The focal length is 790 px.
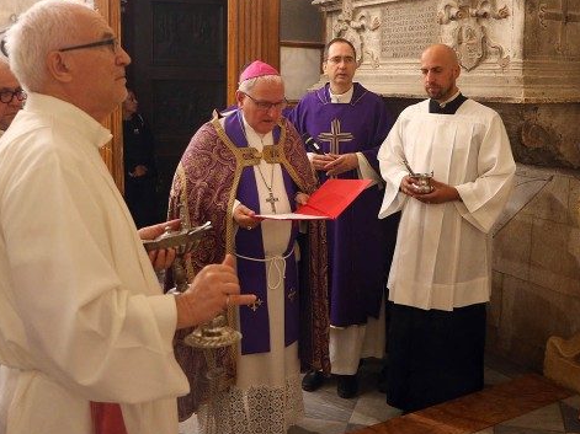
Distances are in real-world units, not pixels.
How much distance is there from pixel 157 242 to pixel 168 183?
6083 millimetres

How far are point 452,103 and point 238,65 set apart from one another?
6.84 feet

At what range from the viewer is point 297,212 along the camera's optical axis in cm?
368

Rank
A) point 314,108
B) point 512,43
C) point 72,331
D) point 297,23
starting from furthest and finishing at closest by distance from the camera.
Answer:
point 297,23 > point 314,108 > point 512,43 > point 72,331

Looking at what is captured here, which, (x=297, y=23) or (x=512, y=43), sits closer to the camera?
(x=512, y=43)

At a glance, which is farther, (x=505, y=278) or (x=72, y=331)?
(x=505, y=278)

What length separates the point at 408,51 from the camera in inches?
193

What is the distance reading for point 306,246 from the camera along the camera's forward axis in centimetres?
388

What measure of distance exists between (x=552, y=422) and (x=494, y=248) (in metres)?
1.46

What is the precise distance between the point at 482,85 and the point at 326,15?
184 centimetres

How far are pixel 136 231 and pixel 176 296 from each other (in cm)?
20

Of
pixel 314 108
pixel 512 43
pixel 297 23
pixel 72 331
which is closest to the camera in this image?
pixel 72 331

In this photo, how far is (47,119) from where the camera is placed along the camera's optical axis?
1.80m

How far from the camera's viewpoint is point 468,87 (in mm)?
4306

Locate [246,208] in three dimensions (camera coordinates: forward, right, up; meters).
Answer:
(3.48, -0.19, 0.04)

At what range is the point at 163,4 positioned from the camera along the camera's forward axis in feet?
24.9

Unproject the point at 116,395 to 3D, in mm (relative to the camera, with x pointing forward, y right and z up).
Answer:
(1683, -363, -375)

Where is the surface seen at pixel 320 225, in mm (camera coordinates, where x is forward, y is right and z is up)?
(3837, 150, -42)

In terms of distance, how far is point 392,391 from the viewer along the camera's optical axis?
429cm

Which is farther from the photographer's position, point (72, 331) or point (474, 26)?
point (474, 26)

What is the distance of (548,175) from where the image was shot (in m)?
4.71

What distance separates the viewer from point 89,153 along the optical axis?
1.83 metres

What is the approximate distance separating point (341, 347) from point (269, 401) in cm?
96
